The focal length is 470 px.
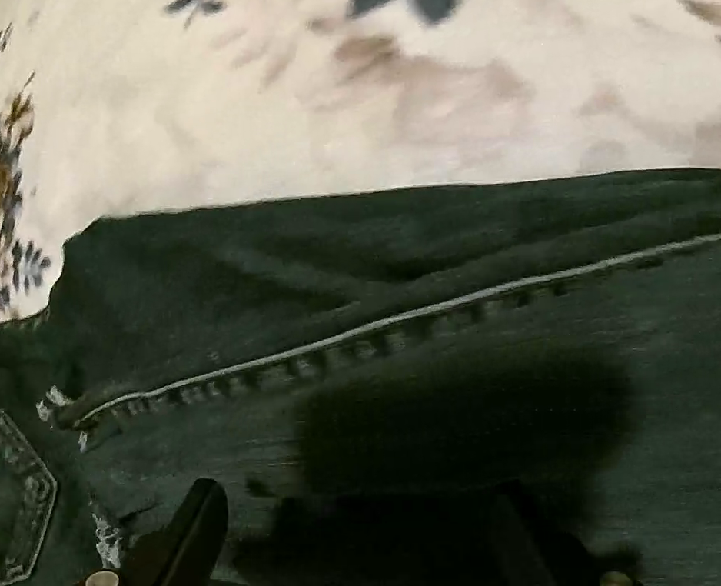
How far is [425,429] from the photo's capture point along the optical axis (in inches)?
4.81

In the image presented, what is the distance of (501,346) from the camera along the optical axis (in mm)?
114

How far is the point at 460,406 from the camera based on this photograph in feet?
0.388

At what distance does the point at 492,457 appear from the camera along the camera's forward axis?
0.115 meters

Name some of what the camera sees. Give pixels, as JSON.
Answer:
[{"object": "floral-covered table", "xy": [361, 73]}]

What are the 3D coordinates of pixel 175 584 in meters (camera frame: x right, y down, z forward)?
(-0.036, 0.055, 0.073)

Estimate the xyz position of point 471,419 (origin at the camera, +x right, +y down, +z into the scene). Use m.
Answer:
(0.029, 0.032, 0.117)

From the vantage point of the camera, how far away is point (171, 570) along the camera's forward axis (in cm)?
7.4

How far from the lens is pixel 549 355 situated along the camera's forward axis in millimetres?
109

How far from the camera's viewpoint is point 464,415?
11.8 centimetres

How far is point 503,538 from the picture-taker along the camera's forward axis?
0.091 m
